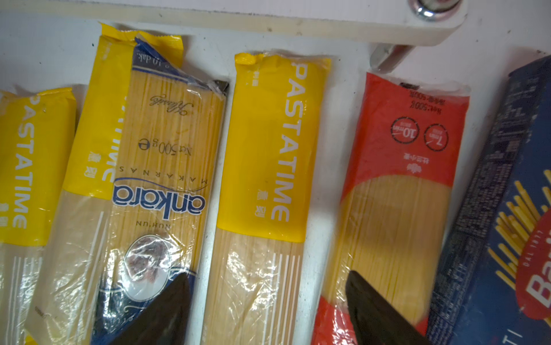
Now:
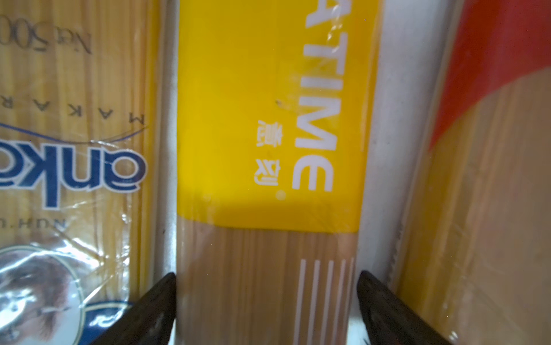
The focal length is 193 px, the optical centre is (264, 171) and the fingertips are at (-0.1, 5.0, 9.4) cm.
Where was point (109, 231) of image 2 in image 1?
[186, 232]
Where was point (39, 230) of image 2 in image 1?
[159, 228]
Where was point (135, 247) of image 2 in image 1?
[195, 241]
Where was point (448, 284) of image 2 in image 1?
[340, 271]
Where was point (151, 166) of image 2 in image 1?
[206, 203]
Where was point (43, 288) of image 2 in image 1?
[155, 256]
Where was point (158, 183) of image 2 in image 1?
[208, 211]
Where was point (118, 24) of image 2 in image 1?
[202, 142]
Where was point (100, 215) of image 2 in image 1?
[183, 224]
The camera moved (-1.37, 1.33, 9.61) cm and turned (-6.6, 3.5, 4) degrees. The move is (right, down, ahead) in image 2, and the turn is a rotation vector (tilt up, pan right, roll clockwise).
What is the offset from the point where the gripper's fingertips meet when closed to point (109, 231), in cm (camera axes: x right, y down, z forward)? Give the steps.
Match in image 1: (186, 232)
Lens distortion: small
Without the rotation = (186, 232) rotated by (6.6, -3.5, -4) degrees = (178, 215)
Parallax in x = 178 - 109 = 69 px
Pixels from centre = 178 - 264 = -86 px
Depth = (focal length · move right - pixels from centre · move ahead) / parallax = (193 · (-1.37) - (-86) · 9.61) / 69 = (-264.41 - (-826.46)) / 69 = 562.05 / 69 = 8.1 cm
Right of the camera = (x - centre x) · depth / focal length = (109 - 264) · 8.1 / 193 = -6.5 cm
Down from the camera = (y - centre y) · depth / focal length = (231 - 171) · 8.1 / 193 = 2.5 cm
Offset = (right, down, depth) - fingertips = (-6.5, 2.5, 8.1) - (-0.1, 5.0, 9.4) = (-6.4, -2.5, -1.3) cm
Would the fingertips close on that exact spot? no
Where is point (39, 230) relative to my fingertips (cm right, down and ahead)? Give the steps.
Match in image 1: (159, 228)
Lens distortion: small
Without the rotation = (159, 228) rotated by (6.6, -3.5, -4) degrees = (150, 214)
Parallax in x = 150 - 39 = 111 px
Pixels from centre = 150 - 264 = -114 px
Depth = (focal length · move right - pixels from centre · move ahead) / parallax = (193 · (-1.37) - (-114) · 9.61) / 111 = (-264.41 - (-1095.54)) / 111 = 831.13 / 111 = 7.5 cm
Right of the camera ≈ -8.8 cm
Down from the camera ≈ 2.1 cm
Offset = (right, down, depth) - fingertips = (-8.8, 2.1, 7.5) - (-0.1, 5.0, 9.4) = (-8.7, -2.9, -1.9) cm
Would the fingertips close on that exact spot? no
